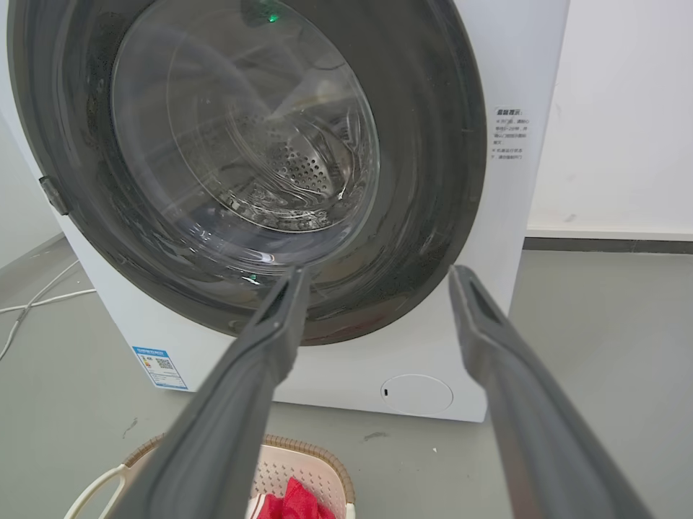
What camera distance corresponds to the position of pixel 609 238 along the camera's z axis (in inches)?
37.76

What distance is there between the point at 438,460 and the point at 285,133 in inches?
21.49

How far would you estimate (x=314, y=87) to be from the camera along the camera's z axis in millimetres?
372

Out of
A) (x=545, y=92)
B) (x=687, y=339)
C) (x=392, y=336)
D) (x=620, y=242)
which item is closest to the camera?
(x=545, y=92)

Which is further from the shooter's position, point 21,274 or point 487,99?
point 21,274

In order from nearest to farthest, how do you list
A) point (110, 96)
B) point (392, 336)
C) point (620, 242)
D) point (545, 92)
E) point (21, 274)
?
point (545, 92) → point (110, 96) → point (392, 336) → point (620, 242) → point (21, 274)

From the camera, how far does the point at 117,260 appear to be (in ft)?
1.601

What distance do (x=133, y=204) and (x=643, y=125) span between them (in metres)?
1.064

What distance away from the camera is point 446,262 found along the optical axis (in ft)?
1.201

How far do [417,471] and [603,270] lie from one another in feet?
2.493

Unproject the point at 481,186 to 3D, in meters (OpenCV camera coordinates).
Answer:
(0.122, -0.067, 0.312)

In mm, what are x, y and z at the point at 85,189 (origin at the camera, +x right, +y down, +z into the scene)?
(-314, -84, 442)

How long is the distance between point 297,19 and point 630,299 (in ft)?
3.117

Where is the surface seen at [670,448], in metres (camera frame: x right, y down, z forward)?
(0.526, 0.310, 0.525)

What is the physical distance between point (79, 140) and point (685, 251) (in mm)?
1383

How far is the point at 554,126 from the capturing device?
829 millimetres

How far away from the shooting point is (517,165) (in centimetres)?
34.0

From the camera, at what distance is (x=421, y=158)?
0.328 m

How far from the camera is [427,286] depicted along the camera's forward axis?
394 millimetres

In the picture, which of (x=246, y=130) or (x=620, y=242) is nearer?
(x=246, y=130)

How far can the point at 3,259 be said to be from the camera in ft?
4.036

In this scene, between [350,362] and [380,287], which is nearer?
[380,287]

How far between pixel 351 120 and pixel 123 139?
0.269 m
